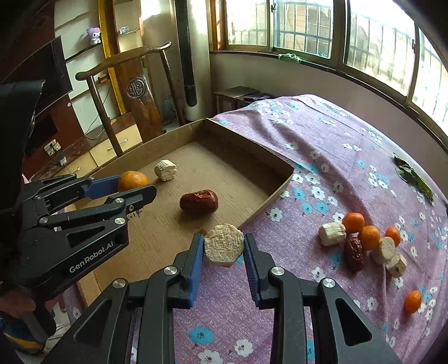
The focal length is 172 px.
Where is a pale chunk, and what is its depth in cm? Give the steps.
Position in the image: (223, 243)
Opposite edges: (224, 223), (224, 266)
Span in the image = 266 - 223 = 43 px
Real span: about 3.0 cm
Distance from the camera = focal length * real span / span in the image = 172 * 3.0 / 43 = 12.0 cm
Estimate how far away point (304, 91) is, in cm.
107.3
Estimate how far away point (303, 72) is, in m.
0.97
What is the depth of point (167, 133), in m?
0.29
